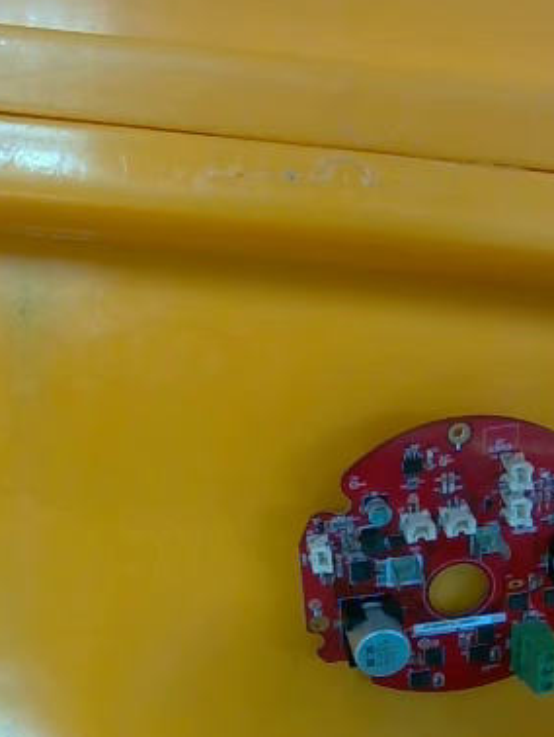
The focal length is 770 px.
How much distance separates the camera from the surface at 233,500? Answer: Approx. 22.0 cm
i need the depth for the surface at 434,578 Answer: Approx. 22.3 cm
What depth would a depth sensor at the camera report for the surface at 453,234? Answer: Approx. 16.6 cm
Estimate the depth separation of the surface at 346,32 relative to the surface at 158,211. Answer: Approx. 5.2 cm
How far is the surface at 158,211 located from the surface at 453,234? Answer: Approx. 6.1 cm
